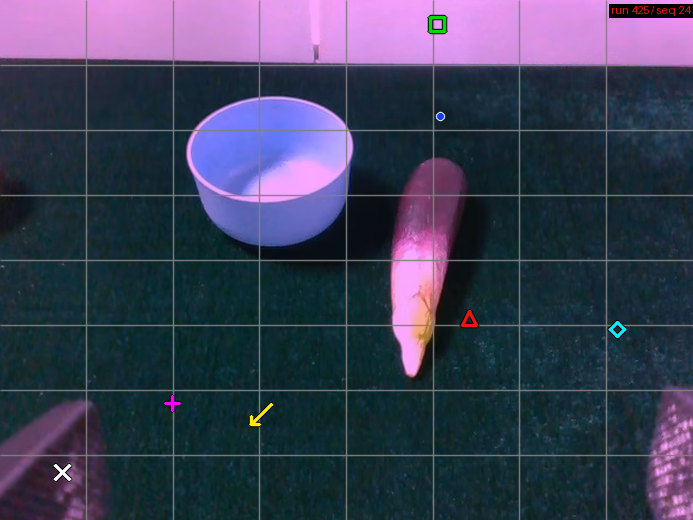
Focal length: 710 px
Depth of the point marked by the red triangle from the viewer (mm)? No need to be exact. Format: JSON {"estimate_mm": 455}
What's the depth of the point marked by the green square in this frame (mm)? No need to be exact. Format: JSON {"estimate_mm": 636}
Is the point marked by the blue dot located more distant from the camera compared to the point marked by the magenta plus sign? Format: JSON {"estimate": true}
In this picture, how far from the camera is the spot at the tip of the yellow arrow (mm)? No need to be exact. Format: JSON {"estimate_mm": 408}
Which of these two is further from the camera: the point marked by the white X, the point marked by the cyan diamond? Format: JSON {"estimate": "point marked by the cyan diamond"}
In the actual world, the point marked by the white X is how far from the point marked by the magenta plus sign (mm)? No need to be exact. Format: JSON {"estimate_mm": 336}
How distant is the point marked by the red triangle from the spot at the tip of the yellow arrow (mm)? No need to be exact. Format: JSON {"estimate_mm": 152}
